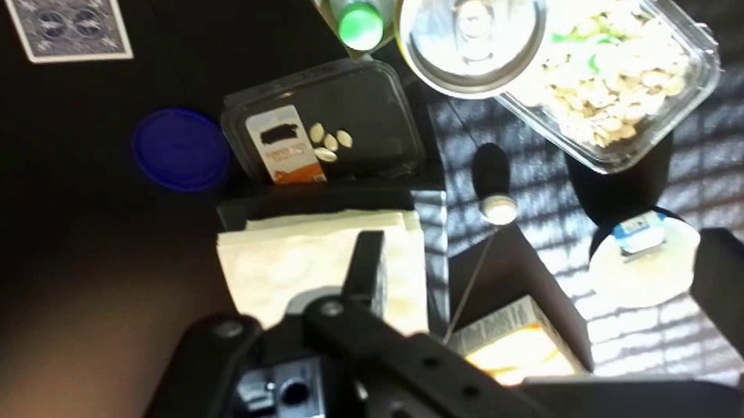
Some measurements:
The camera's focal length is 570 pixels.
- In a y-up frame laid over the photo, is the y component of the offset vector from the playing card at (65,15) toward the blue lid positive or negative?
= negative
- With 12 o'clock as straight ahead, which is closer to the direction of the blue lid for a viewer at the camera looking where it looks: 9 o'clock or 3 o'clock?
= 9 o'clock
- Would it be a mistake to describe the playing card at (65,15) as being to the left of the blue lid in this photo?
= no
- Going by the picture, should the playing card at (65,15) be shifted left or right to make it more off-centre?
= left
